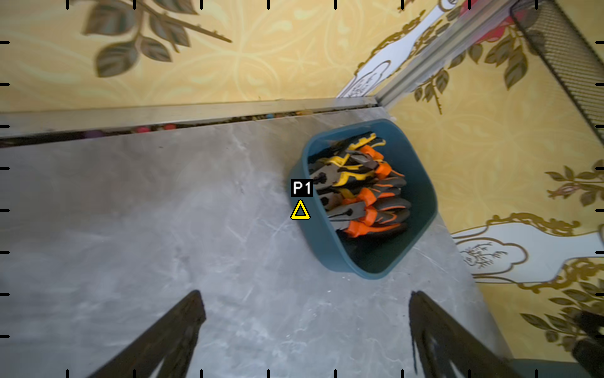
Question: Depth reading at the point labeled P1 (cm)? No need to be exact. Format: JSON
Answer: {"answer_cm": 25}

